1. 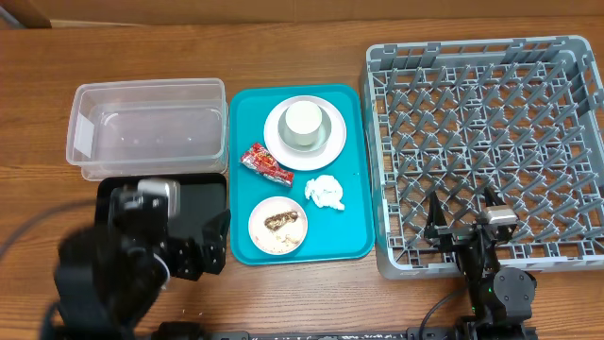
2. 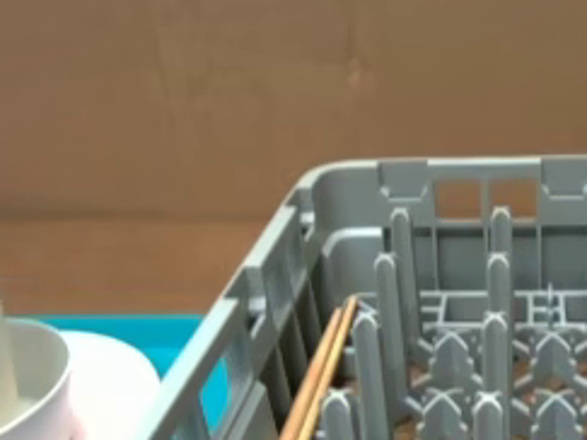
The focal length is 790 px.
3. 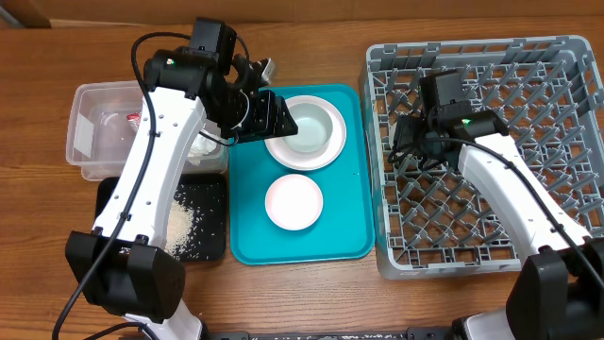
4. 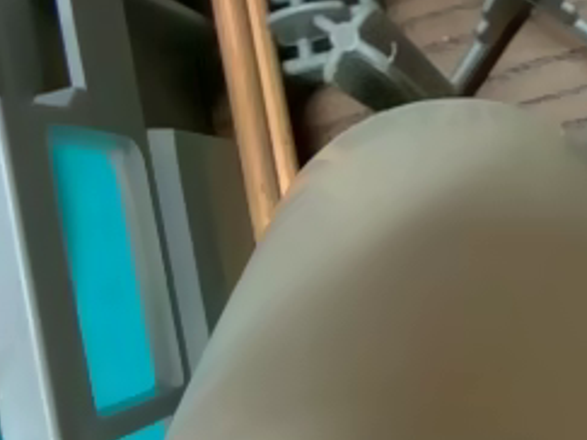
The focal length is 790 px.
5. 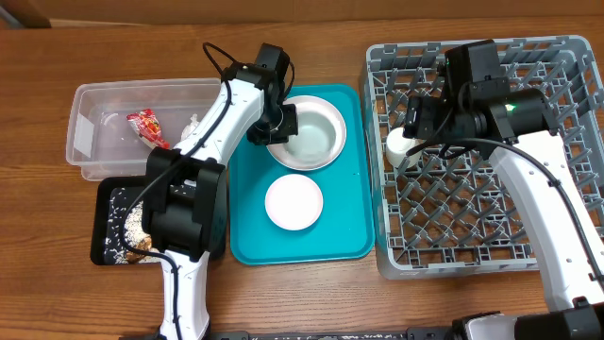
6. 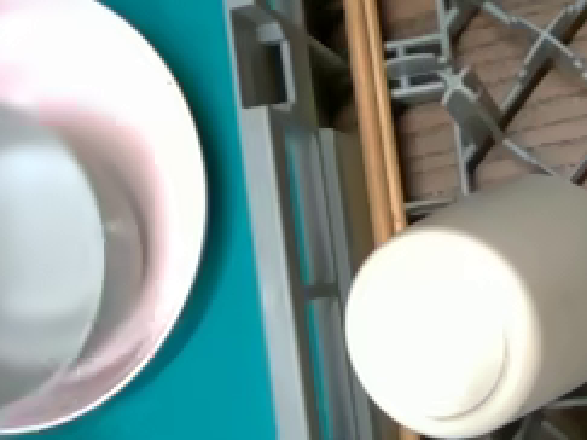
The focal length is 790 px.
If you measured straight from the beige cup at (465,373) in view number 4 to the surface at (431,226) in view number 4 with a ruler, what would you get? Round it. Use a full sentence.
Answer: The 3D distance between the beige cup at (465,373) in view number 4 and the surface at (431,226) in view number 4 comes to 2 cm.
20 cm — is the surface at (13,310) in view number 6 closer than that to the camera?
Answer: Nope
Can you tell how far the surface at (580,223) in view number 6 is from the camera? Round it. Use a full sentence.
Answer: Relative to the camera, the surface at (580,223) in view number 6 sits at a depth of 23 cm.
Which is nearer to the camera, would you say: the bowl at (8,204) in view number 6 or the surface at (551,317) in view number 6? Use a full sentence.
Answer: Between the bowl at (8,204) in view number 6 and the surface at (551,317) in view number 6, the one closer to the camera is the surface at (551,317) in view number 6.
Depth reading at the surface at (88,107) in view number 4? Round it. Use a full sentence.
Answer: The depth at the surface at (88,107) in view number 4 is 15 cm.
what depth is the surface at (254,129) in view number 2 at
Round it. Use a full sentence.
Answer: By my estimate, the surface at (254,129) in view number 2 is 64 cm from the camera.
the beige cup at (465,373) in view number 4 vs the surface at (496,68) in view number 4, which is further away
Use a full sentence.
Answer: Given the beige cup at (465,373) in view number 4 and the surface at (496,68) in view number 4, the farther one from the lens is the surface at (496,68) in view number 4.
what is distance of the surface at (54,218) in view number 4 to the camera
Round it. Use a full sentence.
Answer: The distance between the lens and the surface at (54,218) in view number 4 is 13 cm.
